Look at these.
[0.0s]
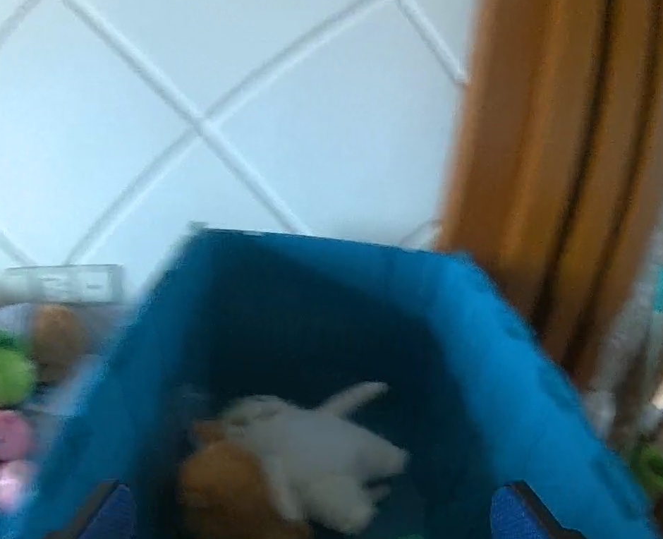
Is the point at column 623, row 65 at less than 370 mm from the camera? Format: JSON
{"value": false}
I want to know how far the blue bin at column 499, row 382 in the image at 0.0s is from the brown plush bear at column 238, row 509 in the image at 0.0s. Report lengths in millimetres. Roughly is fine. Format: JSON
{"value_mm": 300}
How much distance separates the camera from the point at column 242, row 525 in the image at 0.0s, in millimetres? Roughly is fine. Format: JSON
{"value_mm": 346}
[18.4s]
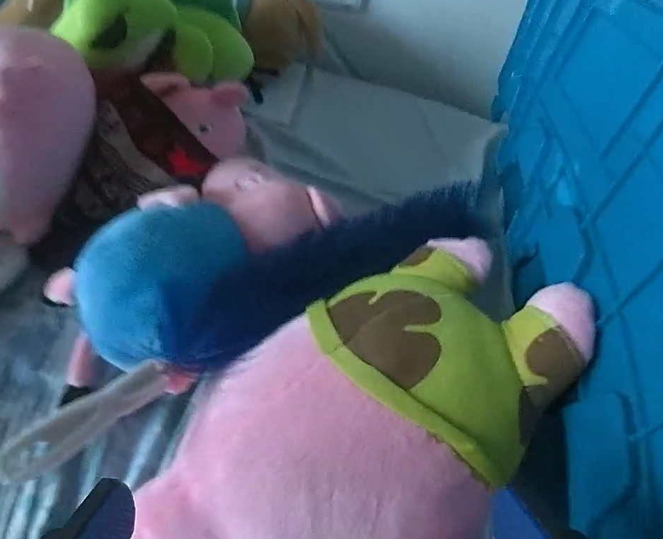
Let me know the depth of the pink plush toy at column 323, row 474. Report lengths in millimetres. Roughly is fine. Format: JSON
{"value_mm": 151}
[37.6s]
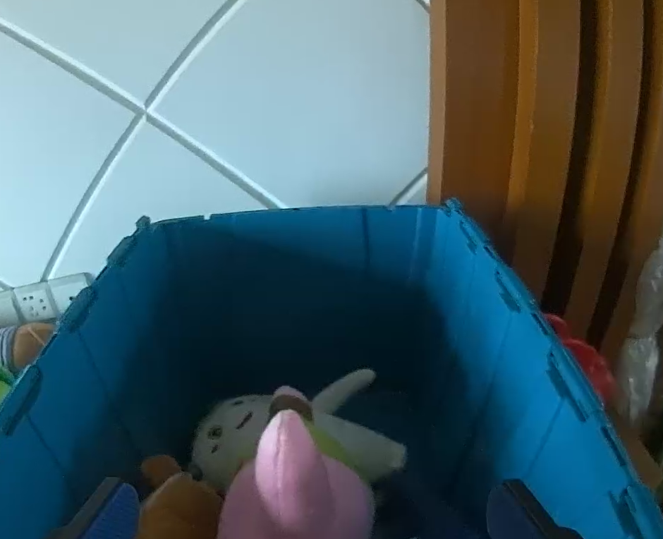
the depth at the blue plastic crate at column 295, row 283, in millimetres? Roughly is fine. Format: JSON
{"value_mm": 574}
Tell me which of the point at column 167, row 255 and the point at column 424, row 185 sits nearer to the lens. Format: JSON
{"value": "point at column 167, row 255"}
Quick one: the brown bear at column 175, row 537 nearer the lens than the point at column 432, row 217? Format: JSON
{"value": true}
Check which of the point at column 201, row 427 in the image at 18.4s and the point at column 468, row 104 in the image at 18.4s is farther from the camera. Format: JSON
{"value": "point at column 468, row 104 in the image at 18.4s"}
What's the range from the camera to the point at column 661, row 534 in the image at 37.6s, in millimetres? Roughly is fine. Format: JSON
{"value_mm": 137}
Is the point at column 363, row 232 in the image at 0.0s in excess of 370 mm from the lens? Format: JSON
{"value": true}
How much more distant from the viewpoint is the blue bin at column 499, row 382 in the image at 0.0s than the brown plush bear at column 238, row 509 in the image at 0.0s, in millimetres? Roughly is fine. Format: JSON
{"value_mm": 83}
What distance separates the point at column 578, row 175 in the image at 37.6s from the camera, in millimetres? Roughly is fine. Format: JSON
{"value_mm": 626}
